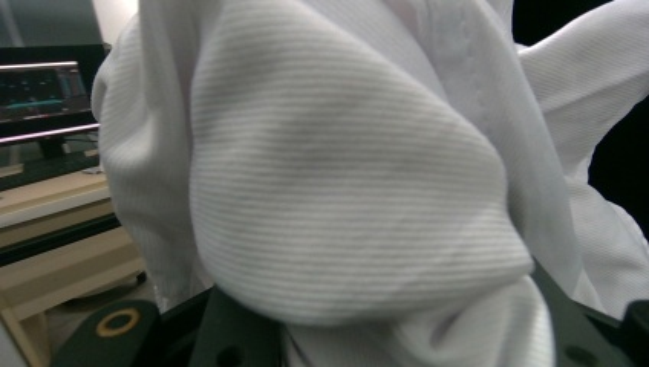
Input: Estimate depth: point (123, 271). In cm, please.
Output: 136 cm.
Input: From the viewpoint of this shot, is point (51, 285) under 60 cm away? True or false?
Output: False.
Input: what is distance of point (78, 309) to the camera
In cm, please.
Output: 156 cm.
Input: What's the range from the camera to point (52, 312), in cm?
Output: 152 cm.
Input: Quick sanity check: point (107, 245) more than 60 cm out from the camera? True or false?
Output: True.
Input: Point (78, 309) from point (123, 271), distance, in cm?
Output: 45 cm.
Input: What's the distance to point (52, 323) from the camera position, in cm?
Output: 145 cm.
